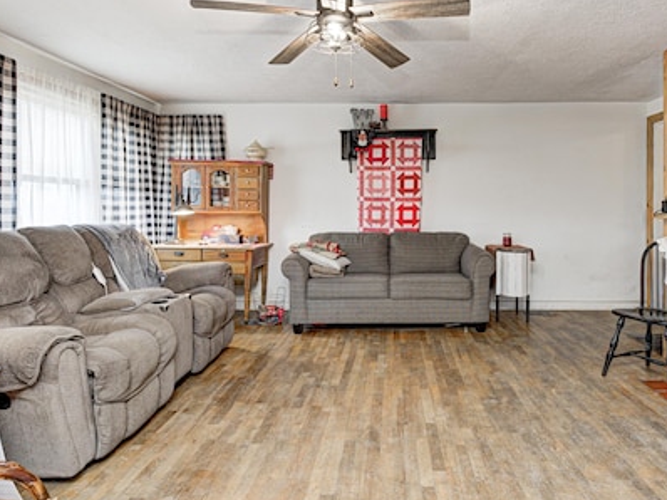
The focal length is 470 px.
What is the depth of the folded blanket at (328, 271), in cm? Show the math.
Opposite edges: (308, 271), (344, 271)
Physical span ≈ 34.6 cm
Span in the image = 344 - 308 = 36 px
Distance = focal length × physical span / span in the image = 470 × 34.6 / 36 = 451.7 cm
